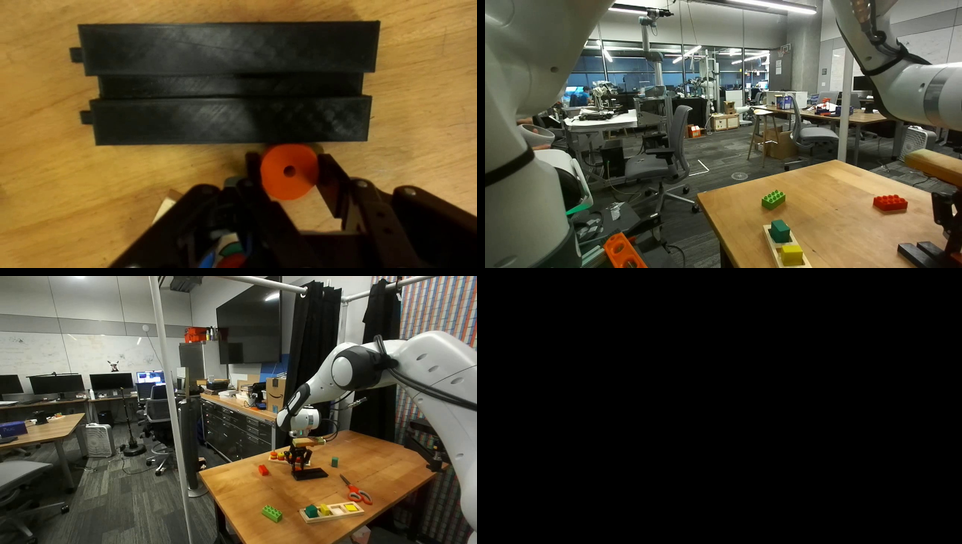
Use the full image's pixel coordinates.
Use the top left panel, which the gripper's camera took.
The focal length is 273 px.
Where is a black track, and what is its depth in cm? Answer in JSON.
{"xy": [231, 83], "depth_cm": 15.3}
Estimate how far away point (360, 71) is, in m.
0.14
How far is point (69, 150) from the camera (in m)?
0.17
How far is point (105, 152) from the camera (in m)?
0.17
